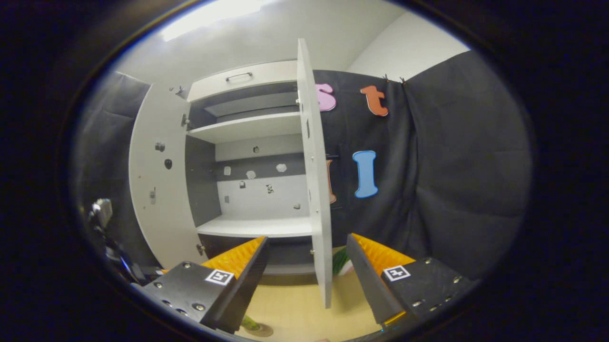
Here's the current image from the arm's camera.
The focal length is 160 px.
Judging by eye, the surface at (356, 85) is 86.7 cm from the camera.
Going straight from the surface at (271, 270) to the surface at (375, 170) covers 88.3 cm.
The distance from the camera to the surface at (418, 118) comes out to 83.7 cm.
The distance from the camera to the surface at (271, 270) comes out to 53.5 cm.
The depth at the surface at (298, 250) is 69.8 cm.
